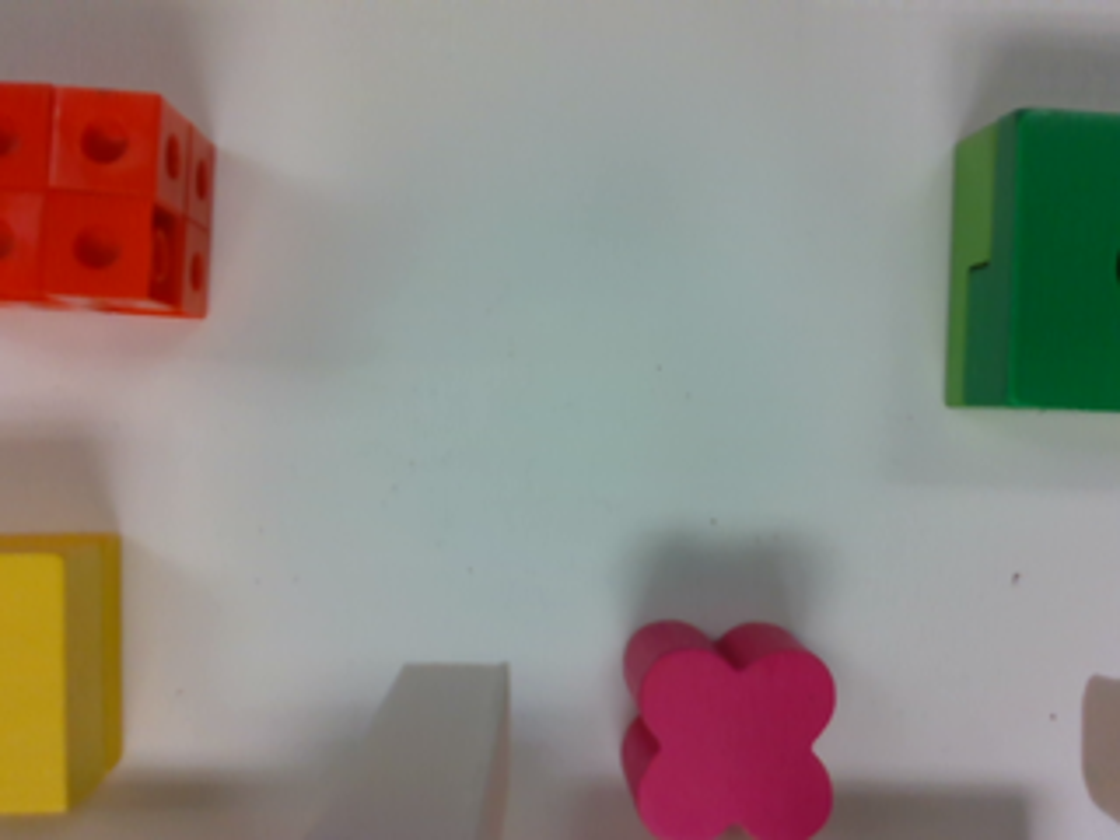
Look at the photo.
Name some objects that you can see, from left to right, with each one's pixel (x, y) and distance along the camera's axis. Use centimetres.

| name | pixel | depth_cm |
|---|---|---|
| red cube block | [19, 211] | 19.6 |
| red cube block | [26, 110] | 19.6 |
| yellow block | [61, 656] | 20.5 |
| red cube block | [103, 141] | 20.0 |
| red cube block | [110, 253] | 19.9 |
| red cube block | [194, 299] | 22.4 |
| red cube block | [201, 159] | 22.4 |
| pink flower-shaped block | [726, 729] | 21.5 |
| green block | [1034, 320] | 21.6 |

